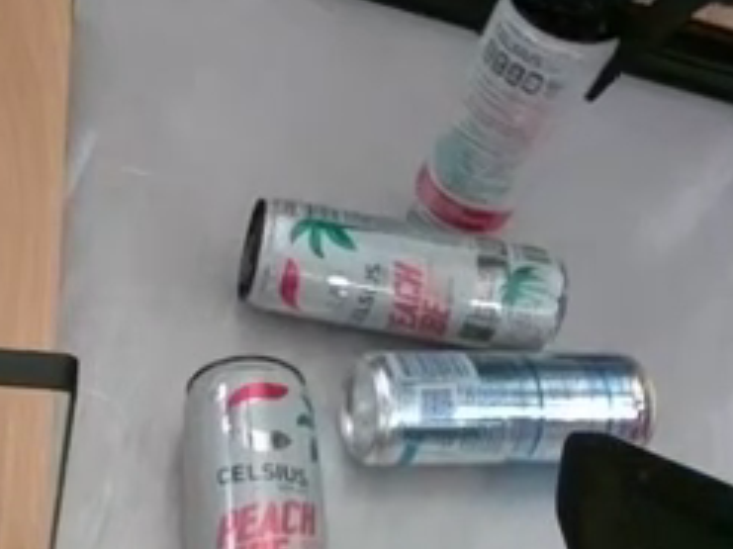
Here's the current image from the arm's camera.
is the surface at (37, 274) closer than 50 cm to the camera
yes
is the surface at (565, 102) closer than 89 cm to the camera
yes
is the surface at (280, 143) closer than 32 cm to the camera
no
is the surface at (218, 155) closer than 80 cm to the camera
yes
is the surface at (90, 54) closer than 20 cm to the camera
no
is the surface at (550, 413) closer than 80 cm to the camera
yes
